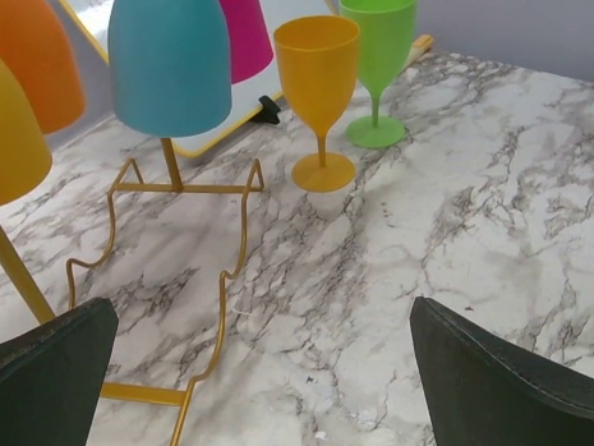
Q1. Which is nearer to the camera, would you say: point (483, 339) or point (144, 78)? Return JSON.
A1. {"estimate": "point (483, 339)"}

Q2. distance from camera to point (151, 217) (cm)? Return JSON.
A2. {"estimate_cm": 56.3}

Q3. From this vantage point, how far off is point (170, 392) (cm)? Return JSON.
A3. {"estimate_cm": 34.6}

Q4. What's the front-to-back distance from point (345, 41) to point (123, 139), relative to the camera (cm)? Return JSON.
A4. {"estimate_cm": 18.5}

Q5. Please verify whether the lens is less than 30cm from point (520, 212). Return JSON.
A5. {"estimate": false}

Q6. How distant is point (483, 339) from point (345, 41) (cm)? Return JSON.
A6. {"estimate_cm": 45.0}

Q7. How far is point (123, 139) to point (520, 212) (cm)? Return JSON.
A7. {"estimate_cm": 51.3}

